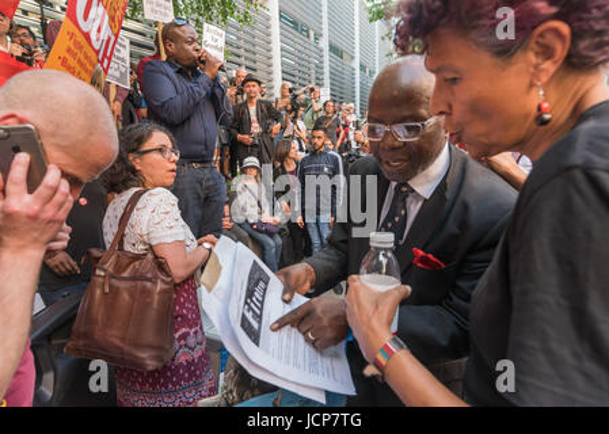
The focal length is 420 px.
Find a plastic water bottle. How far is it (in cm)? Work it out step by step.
Location: (381, 266)
Edges: (377, 232), (392, 332)
Apparent span = sqrt((392 - 377)**2 + (332 - 232)**2) = 101 px
True span ~ 20.2 cm
Depth = focal length * true span / apparent span = 420 * 20.2 / 101 = 84.0 cm
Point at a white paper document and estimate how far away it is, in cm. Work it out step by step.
Location: (252, 320)
Edges: (210, 258), (343, 393)
Apparent span = sqrt((343 - 210)**2 + (393 - 258)**2) = 190 px
True span ~ 30.1 cm
Depth = focal length * true span / apparent span = 420 * 30.1 / 190 = 66.5 cm
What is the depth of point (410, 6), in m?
0.604
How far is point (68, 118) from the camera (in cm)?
68.1
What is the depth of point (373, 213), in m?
1.009
